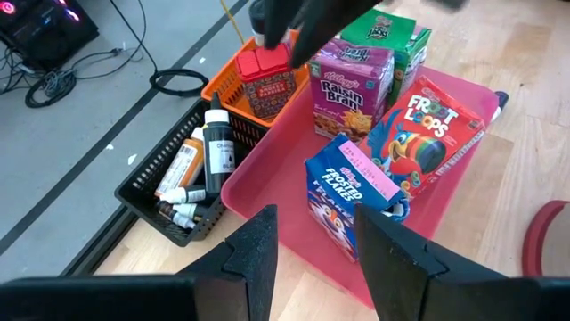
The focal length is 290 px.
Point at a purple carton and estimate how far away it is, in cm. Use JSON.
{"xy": [351, 68], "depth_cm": 26.1}
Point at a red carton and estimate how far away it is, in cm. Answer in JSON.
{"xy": [428, 130], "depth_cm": 26.5}
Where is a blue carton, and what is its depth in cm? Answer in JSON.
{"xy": [347, 181], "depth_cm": 21.3}
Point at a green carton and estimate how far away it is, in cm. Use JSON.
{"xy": [388, 31], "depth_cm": 27.8}
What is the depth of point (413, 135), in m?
0.271
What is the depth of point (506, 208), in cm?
30.4
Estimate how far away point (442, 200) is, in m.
0.271
